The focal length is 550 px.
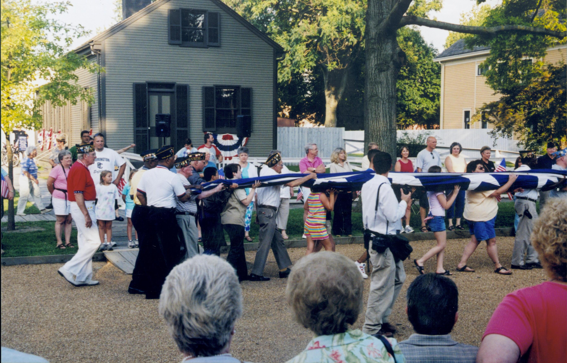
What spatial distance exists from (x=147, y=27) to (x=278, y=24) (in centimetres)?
1057

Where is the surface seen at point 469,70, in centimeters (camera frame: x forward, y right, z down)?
(3070, 1047, -622)

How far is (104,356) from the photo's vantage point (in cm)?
479

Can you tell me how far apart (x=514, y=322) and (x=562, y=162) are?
7.26 meters

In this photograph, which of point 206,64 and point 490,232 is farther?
point 206,64

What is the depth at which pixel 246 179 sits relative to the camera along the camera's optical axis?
7285mm

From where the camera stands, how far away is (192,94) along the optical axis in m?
22.8

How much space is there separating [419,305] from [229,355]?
0.98m

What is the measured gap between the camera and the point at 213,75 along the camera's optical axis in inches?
904

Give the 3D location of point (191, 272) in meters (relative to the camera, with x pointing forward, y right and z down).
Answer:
(2.02, -0.34, 0.34)

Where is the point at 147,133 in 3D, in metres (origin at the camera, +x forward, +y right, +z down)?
(22.17, -5.51, -1.93)

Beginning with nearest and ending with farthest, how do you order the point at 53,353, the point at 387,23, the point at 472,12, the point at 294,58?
1. the point at 53,353
2. the point at 387,23
3. the point at 472,12
4. the point at 294,58

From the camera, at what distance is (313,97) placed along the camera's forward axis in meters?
38.4

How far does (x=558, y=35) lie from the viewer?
1281cm

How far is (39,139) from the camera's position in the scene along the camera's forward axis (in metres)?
23.3

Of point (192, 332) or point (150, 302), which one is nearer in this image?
point (192, 332)

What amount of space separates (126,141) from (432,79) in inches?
1158

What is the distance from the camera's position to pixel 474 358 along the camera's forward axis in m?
2.39

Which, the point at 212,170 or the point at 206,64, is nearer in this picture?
the point at 212,170

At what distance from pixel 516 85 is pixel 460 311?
11.5 meters

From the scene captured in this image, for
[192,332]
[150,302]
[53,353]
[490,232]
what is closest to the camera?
[192,332]

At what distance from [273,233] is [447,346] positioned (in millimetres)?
5300

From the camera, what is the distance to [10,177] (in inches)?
334
